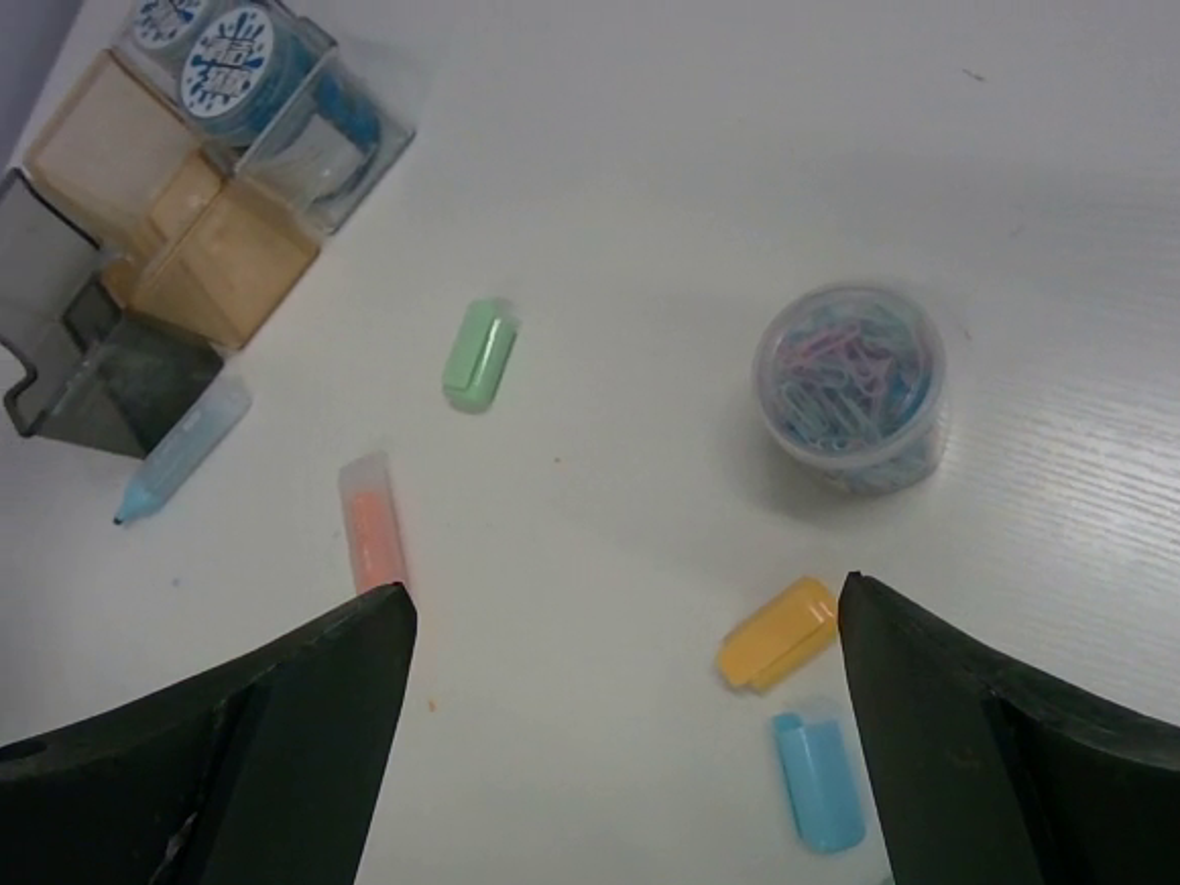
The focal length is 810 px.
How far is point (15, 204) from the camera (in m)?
0.446
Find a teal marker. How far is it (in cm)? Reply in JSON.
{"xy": [226, 401], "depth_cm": 41.4}
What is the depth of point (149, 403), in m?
0.417
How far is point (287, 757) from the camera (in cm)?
9.8
